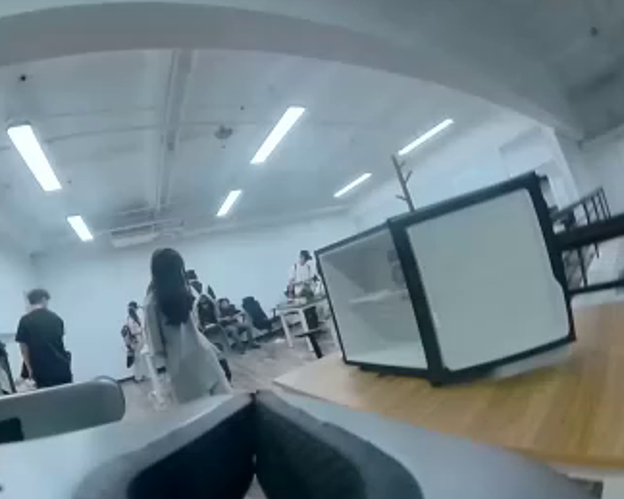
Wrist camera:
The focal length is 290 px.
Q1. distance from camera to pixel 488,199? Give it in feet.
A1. 2.3 feet.

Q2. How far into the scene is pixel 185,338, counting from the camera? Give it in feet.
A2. 4.5 feet.

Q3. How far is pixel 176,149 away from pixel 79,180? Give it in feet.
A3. 4.9 feet.

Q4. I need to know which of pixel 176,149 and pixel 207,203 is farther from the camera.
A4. Pixel 207,203.

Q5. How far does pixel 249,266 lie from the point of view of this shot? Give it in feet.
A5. 18.6 feet.

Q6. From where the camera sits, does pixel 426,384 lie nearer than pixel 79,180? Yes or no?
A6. Yes.

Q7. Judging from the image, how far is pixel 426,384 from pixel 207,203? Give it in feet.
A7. 17.7 feet.

